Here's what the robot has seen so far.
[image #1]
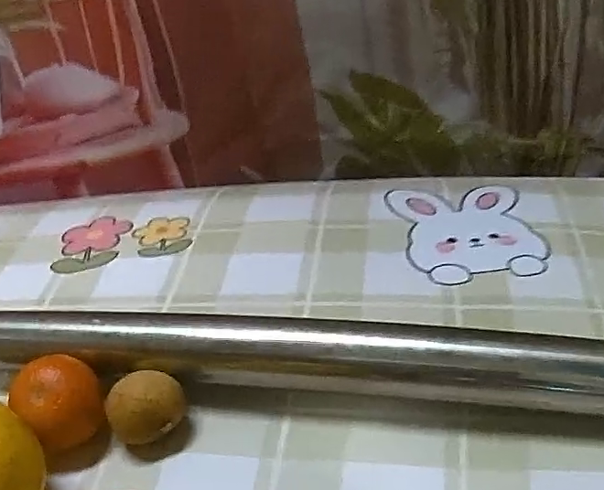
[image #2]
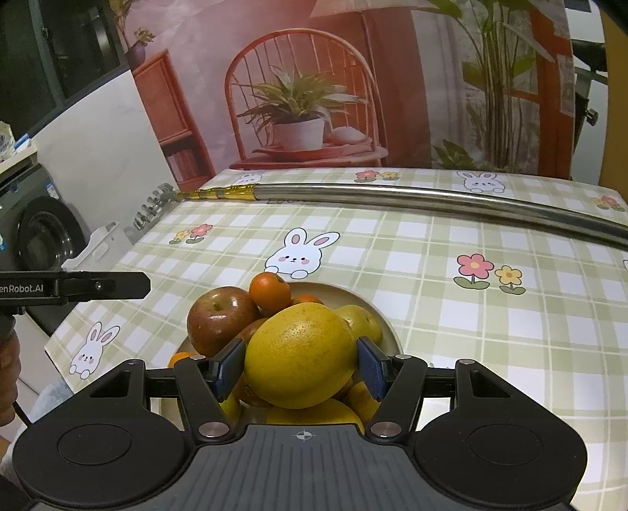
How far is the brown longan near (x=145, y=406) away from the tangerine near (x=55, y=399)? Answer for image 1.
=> ~3cm.
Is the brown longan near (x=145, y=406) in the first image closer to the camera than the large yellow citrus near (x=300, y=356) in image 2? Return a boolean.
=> False
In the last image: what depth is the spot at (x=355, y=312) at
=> ~21cm.
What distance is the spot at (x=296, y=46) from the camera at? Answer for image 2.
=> ~54cm.
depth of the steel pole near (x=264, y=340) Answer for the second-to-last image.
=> ~25cm.
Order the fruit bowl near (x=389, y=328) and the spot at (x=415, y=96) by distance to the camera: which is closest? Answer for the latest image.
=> The fruit bowl near (x=389, y=328).
